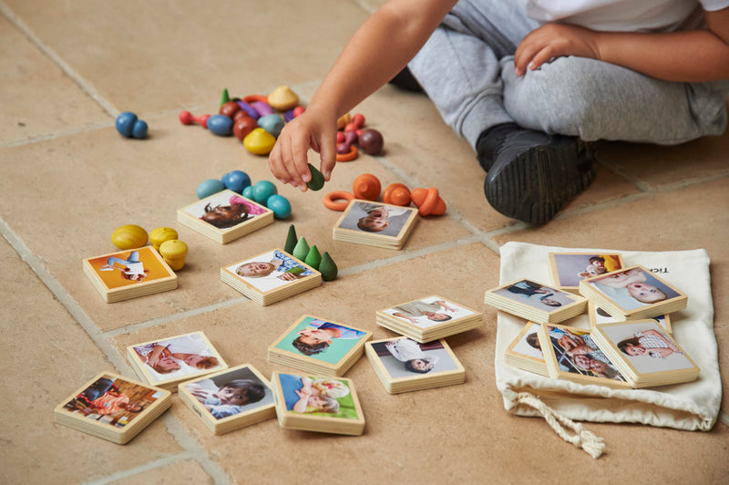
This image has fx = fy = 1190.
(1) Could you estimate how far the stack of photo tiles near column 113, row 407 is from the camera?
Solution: 85.6 centimeters
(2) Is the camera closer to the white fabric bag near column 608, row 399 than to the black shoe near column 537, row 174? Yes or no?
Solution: yes
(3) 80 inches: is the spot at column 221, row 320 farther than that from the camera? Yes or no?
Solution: no
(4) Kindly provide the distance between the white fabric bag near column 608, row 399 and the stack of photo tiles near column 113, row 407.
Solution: 36.4 centimeters
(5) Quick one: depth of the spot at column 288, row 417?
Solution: 84.3 centimeters
